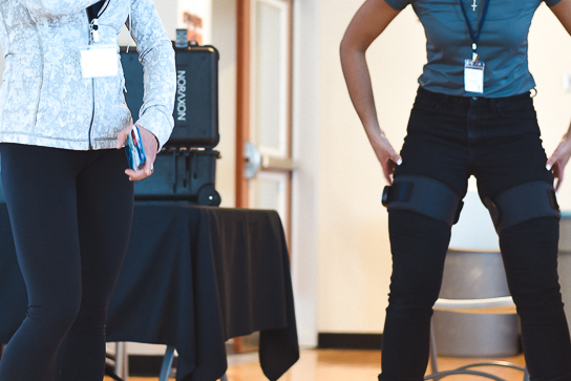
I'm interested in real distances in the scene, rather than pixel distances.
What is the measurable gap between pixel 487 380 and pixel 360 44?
2523mm

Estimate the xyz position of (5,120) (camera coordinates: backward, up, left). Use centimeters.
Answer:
(-187, 12, 48)

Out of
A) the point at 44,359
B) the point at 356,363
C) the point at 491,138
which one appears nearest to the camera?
the point at 44,359

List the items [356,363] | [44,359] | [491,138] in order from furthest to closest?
1. [356,363]
2. [491,138]
3. [44,359]

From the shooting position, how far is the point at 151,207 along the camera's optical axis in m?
2.89

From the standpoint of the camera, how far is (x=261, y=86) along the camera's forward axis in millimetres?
6197

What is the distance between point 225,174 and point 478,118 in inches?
129

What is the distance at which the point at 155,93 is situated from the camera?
2025 mm

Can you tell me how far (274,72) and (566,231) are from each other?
6.00ft

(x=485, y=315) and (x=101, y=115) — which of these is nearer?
(x=101, y=115)

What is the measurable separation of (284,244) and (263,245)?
0.39ft

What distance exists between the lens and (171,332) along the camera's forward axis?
9.38ft

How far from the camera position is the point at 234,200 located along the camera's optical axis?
5.77 meters

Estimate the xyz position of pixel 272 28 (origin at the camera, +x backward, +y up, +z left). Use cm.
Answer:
(-626, 92, 7)

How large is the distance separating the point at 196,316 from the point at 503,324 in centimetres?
345

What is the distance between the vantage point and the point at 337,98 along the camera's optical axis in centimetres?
639

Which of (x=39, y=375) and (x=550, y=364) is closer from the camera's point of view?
(x=39, y=375)

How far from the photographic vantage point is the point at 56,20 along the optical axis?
1908 millimetres

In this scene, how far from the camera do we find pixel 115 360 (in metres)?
4.19

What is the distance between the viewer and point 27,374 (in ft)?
6.06

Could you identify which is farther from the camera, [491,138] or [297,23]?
[297,23]

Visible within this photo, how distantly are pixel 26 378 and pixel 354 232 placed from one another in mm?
4578

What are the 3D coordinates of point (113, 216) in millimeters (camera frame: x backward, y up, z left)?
(-1975, -47, 307)
